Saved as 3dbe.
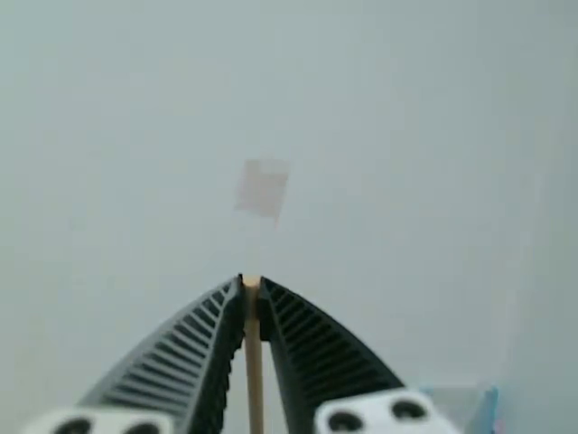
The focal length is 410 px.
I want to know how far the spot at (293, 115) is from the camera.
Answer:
approximately 454 mm
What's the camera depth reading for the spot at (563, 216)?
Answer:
approximately 535 mm
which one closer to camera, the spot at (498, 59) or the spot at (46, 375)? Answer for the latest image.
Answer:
the spot at (46, 375)
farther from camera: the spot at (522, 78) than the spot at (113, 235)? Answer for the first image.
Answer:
yes
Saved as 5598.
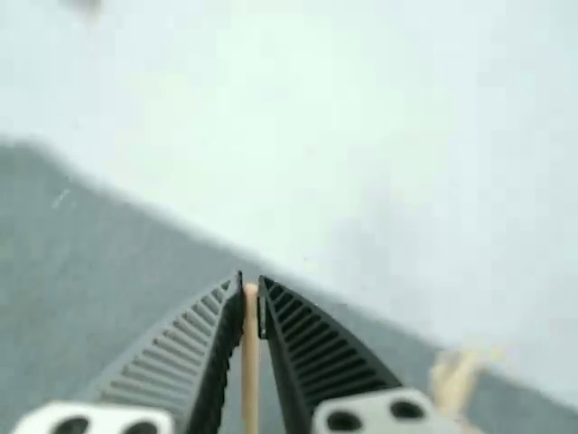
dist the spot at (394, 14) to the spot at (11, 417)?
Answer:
approximately 462 mm
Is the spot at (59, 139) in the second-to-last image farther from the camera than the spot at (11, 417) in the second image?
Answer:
yes
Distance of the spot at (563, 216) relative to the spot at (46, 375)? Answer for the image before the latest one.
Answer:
approximately 633 mm
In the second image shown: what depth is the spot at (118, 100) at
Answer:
approximately 513 mm
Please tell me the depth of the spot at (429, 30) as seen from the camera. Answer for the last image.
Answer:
approximately 355 mm
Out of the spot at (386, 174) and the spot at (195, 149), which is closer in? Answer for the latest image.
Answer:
the spot at (386, 174)
